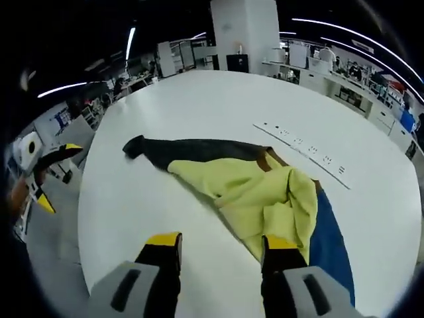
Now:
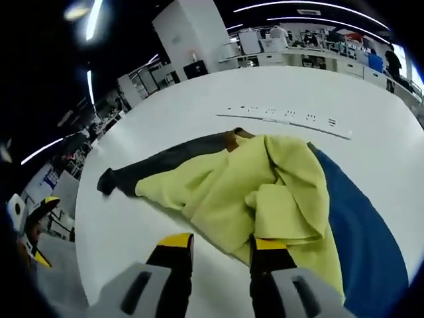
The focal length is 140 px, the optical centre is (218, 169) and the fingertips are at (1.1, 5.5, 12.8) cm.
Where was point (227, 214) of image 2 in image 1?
[249, 212]
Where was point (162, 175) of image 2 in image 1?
[202, 165]
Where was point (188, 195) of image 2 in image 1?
[225, 190]
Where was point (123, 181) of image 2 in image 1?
[153, 152]
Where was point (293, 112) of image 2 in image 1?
[315, 149]
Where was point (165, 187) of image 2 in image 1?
[206, 177]
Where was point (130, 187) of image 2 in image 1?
[162, 161]
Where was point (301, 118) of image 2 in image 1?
[320, 157]
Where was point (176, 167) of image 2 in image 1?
[210, 160]
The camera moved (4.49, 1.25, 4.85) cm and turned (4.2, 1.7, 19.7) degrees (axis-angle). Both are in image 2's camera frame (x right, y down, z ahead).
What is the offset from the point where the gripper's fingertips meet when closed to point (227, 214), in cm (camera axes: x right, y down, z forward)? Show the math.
Same point in image 1: (249, 212)
Lens distortion: too large to triangulate
Depth ≈ 12.2 cm
Right of the camera = (x − centre x) × depth / focal length = (227 − 218) × 12.2 / 140 = 0.8 cm
Down from the camera = (y − centre y) × depth / focal length = (214 − 169) × 12.2 / 140 = 3.9 cm
Offset = (right, down, depth) − fingertips = (0.8, 3.9, 12.2) − (1.1, 5.5, 12.8) = (-0.3, -1.6, -0.6) cm
If I closed now, would that point be between the fingertips? maybe
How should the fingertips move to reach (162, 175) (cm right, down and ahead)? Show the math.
Same point in image 1: (202, 165)
Lens distortion: too large to triangulate
Depth ≈ 20.5 cm
Right of the camera ≈ -8.7 cm
Down from the camera ≈ 0.8 cm
Offset = (right, down, depth) − fingertips = (-8.7, 0.8, 20.5) − (1.1, 5.5, 12.8) = (-9.8, -4.7, 7.7) cm
If I closed now, would that point be between the fingertips? no
